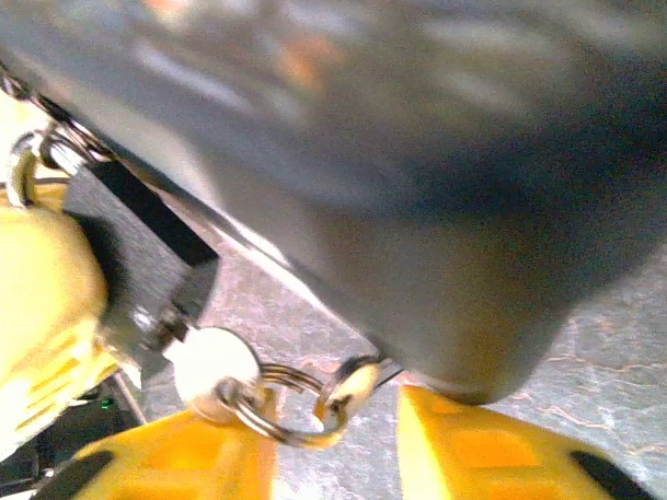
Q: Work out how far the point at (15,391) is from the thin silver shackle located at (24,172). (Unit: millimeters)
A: About 39 millimeters apart.
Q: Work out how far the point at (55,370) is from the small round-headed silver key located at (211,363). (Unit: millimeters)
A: About 29 millimeters apart.
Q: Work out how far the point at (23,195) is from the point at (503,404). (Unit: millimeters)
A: About 160 millimeters apart.
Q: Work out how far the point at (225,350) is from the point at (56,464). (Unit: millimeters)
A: About 443 millimeters apart.
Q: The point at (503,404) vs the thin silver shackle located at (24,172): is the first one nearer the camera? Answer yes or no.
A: no
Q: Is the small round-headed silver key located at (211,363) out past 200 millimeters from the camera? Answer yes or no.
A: no
